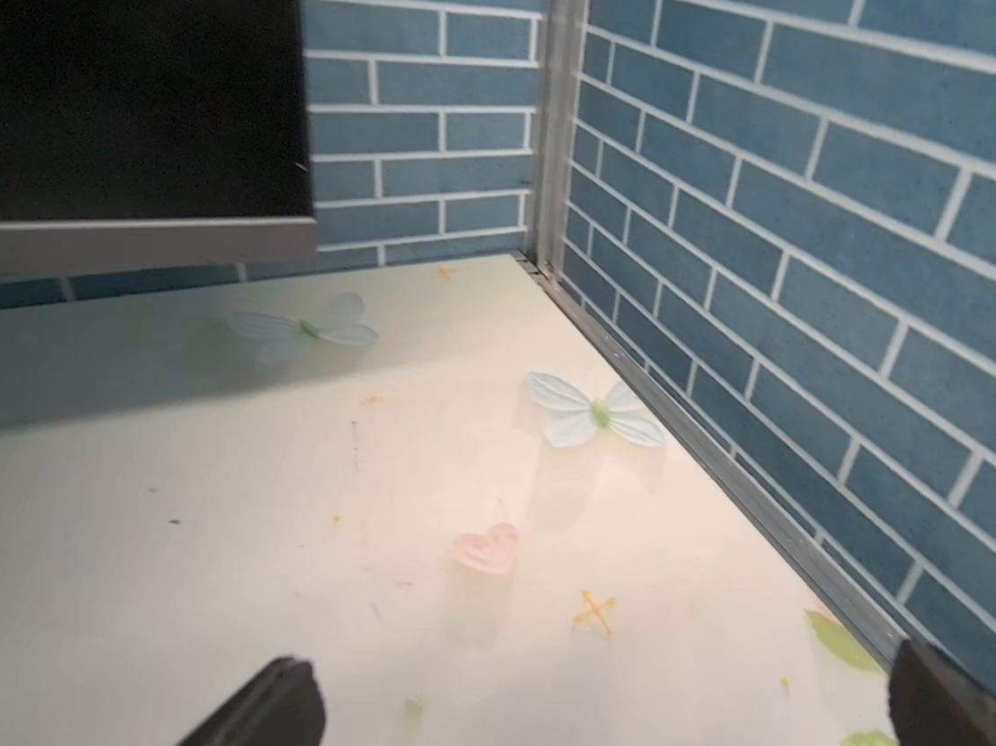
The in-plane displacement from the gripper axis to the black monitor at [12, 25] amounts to 17 centimetres left and 8 centimetres up.
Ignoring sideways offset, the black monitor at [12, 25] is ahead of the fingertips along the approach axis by 12 centimetres.
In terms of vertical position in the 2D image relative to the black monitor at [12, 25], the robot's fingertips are further down.
